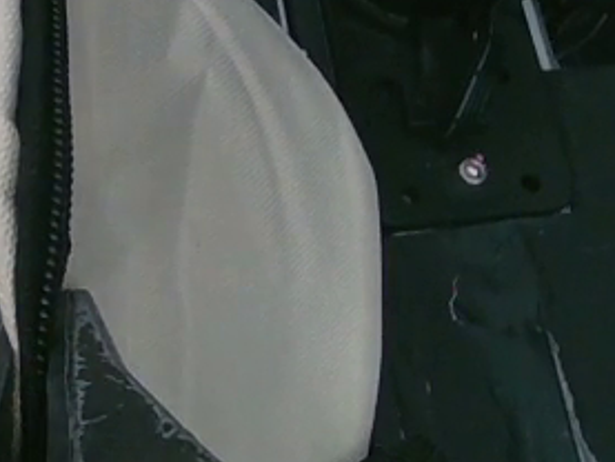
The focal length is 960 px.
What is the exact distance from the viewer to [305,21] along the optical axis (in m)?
0.35

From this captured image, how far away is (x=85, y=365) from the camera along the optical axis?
0.345 feet

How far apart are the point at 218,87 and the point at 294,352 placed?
0.183 ft

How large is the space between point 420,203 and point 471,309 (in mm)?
38

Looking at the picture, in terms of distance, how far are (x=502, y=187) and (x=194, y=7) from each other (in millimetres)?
173

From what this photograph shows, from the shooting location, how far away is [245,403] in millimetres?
192

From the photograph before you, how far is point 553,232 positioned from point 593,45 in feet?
0.25

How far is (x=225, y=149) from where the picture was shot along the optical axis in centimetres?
19.7

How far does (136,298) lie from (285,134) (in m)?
0.05

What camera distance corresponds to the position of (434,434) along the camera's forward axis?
0.32 meters

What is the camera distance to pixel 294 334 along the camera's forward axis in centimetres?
20.1

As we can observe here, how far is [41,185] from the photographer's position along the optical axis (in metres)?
0.13

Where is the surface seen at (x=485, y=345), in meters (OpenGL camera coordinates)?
(0.054, -0.036, -0.328)

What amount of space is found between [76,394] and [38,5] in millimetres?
63

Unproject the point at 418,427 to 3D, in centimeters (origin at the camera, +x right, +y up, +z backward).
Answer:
(3.2, -6.0, -31.8)

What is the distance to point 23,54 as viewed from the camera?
0.13m

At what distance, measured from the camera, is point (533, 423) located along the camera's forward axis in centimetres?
32.4

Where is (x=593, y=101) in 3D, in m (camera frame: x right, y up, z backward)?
(0.097, 0.046, -0.361)
